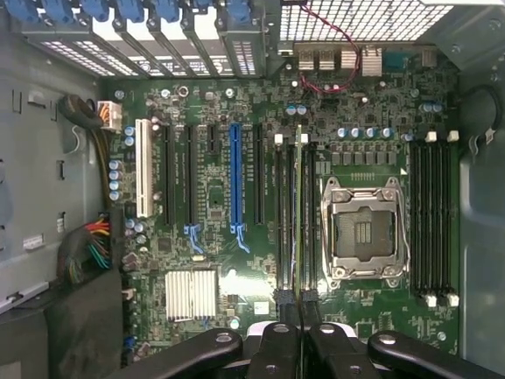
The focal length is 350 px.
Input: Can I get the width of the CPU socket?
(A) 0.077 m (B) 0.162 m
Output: A
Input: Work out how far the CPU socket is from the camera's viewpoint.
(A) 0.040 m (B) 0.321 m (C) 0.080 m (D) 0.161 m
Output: B
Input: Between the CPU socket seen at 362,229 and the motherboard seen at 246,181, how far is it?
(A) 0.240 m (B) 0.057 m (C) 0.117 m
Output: C
